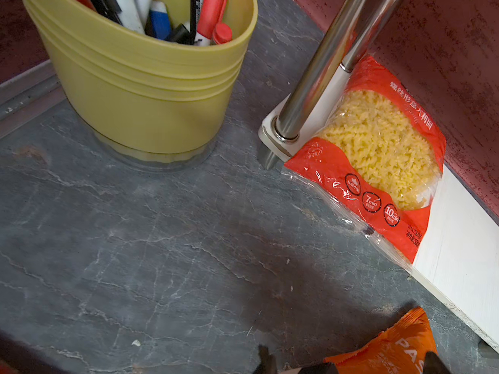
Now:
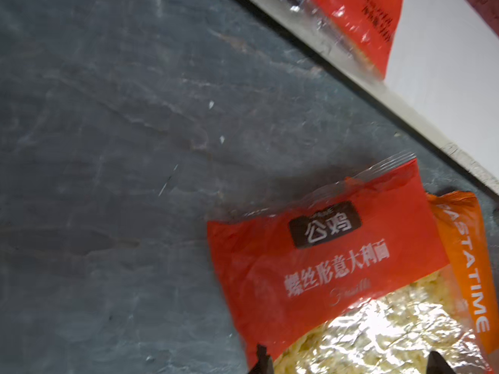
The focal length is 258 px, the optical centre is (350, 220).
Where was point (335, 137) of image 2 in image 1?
[366, 283]
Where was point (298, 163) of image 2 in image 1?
[339, 306]
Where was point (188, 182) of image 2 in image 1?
[266, 324]
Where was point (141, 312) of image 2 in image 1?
out of view
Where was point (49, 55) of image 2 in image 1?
[198, 231]
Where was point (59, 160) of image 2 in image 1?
[191, 309]
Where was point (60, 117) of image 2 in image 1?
[197, 276]
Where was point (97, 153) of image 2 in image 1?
[214, 303]
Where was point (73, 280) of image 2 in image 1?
out of view
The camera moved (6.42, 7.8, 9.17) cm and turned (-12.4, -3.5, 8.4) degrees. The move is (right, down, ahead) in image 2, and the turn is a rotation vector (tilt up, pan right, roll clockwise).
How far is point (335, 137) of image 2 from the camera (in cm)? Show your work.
Same point in image 1: (366, 283)
Lens distortion: small, but non-square pixels can throw off triangulation
Depth ≈ 26.7 cm
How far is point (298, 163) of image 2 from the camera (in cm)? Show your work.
Same point in image 1: (339, 306)
Lens distortion: small, but non-square pixels can throw off triangulation
Depth ≈ 24.2 cm
